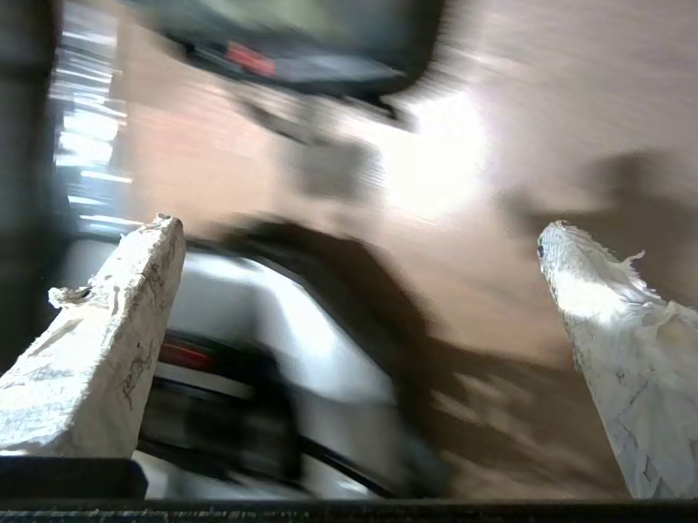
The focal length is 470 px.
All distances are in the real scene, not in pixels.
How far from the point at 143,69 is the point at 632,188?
770 mm

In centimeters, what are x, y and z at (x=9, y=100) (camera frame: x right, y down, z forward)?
(-51.4, -24.4, 68.0)

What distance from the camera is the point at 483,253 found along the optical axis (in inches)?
26.37

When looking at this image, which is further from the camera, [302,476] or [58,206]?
[58,206]

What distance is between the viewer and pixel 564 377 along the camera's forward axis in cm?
67.0

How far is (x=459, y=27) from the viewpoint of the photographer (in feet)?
2.02

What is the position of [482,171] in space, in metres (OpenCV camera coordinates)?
(0.180, -0.123, 0.649)

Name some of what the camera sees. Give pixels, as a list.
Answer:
- bag [293, 36]

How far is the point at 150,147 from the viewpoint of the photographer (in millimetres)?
823

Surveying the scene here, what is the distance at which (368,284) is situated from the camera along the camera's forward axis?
73.7cm

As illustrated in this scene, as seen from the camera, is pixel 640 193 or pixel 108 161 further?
pixel 108 161

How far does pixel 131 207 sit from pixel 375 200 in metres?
0.48

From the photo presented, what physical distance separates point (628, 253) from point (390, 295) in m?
0.32

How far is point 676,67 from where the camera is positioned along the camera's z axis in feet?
1.83

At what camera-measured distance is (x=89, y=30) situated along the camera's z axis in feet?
2.59

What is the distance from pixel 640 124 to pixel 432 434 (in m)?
0.53

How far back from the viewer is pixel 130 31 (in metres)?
0.78
